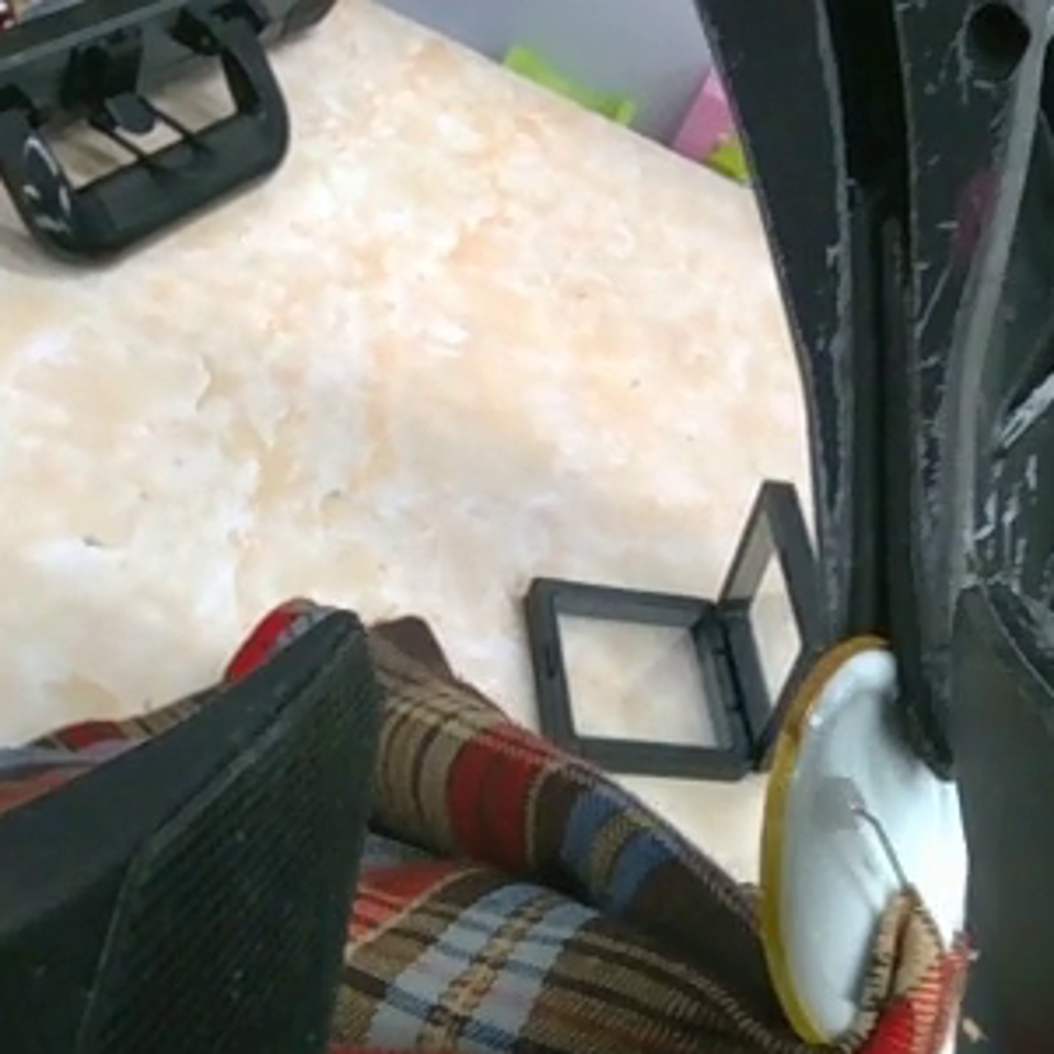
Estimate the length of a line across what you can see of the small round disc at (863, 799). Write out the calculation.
Actual span ~ 3.5 cm
Edges: (863, 639), (863, 982)
Apparent span = 982 - 639 = 343 px
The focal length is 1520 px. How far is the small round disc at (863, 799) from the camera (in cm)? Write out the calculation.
Distance = focal length * actual span / apparent span = 1520 * 3.5 / 343 = 15.5 cm
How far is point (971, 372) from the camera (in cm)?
16.9
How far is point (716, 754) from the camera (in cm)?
49.2
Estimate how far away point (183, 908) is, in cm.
9.0
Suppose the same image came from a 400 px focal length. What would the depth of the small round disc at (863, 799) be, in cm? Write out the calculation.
Distance = focal length * actual span / apparent span = 400 * 3.5 / 343 = 4.1 cm
